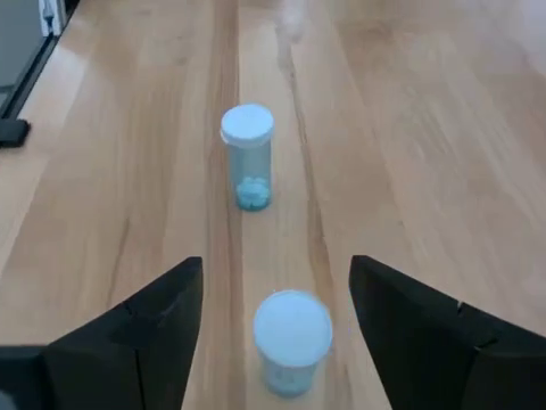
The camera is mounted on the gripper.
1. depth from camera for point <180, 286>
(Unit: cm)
about 8.1 centimetres
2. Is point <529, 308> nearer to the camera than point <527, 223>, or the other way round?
point <529, 308>
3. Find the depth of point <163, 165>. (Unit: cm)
about 24.9 centimetres
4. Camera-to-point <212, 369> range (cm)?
about 17.1 centimetres
